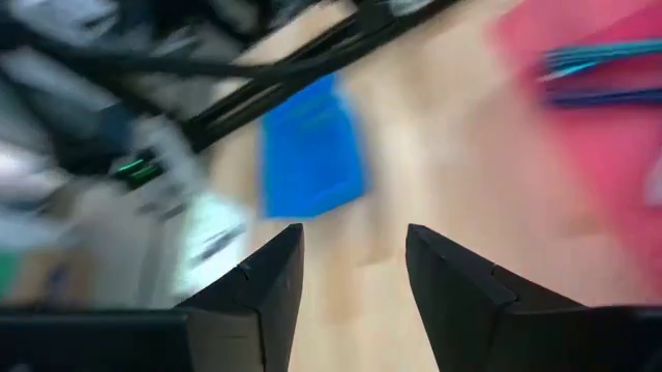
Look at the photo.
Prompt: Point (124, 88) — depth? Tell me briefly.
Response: Estimated at 480 mm.

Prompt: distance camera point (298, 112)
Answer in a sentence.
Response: It's 428 mm away.

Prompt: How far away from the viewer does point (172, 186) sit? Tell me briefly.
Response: Looks like 659 mm.

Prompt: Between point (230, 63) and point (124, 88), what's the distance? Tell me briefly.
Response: About 161 mm, straight-line.

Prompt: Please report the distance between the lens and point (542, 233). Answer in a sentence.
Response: It's 254 mm away.

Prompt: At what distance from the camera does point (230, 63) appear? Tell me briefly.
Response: Depth: 462 mm.

